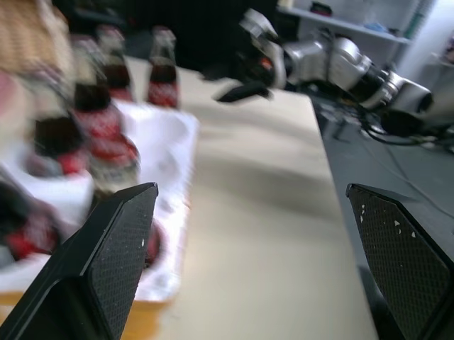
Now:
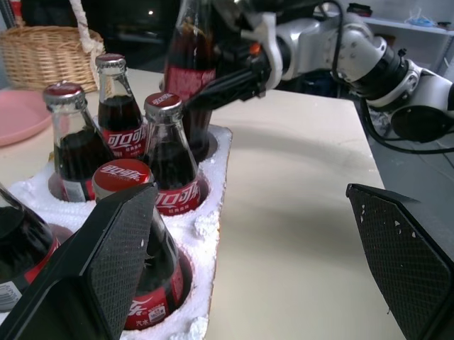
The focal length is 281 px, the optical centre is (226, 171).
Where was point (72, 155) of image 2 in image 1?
[47, 133]
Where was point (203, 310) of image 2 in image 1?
[175, 271]
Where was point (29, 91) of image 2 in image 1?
out of view
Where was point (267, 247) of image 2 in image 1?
[228, 225]
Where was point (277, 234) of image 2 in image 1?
[238, 213]
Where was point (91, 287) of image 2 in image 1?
on the gripper
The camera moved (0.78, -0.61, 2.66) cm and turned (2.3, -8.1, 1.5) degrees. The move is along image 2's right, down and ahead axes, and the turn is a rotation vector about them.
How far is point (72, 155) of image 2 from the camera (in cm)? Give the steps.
In image 1: (47, 133)
Lens distortion: small
Without the rotation = (47, 133) rotated by (-2.3, 8.1, -1.5) degrees = (98, 151)
Parallax in x = 98 - 72 = 26 px
Pixels from centre = 98 - 226 = -128 px
Depth = (focal length × move right - pixels from centre × move ahead) / parallax = (281 × 0.78 - (-128) × 2.66) / 26 = (219.18 - (-340.48)) / 26 = 559.66 / 26 = 21.5 cm
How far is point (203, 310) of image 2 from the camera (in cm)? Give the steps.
In image 1: (175, 271)
Lens distortion: small
Without the rotation = (175, 271) rotated by (-2.3, 8.1, -1.5) degrees = (218, 283)
Parallax in y = 283 - 310 = -27 px
Pixels from centre = 283 - 171 = 112 px
Depth = (focal length × move down - pixels from centre × move ahead) / parallax = (281 × (-0.61) - 112 × 2.66) / (-27) = (-171.41 - 297.92) / (-27) = -469.33 / (-27) = 17.4 cm
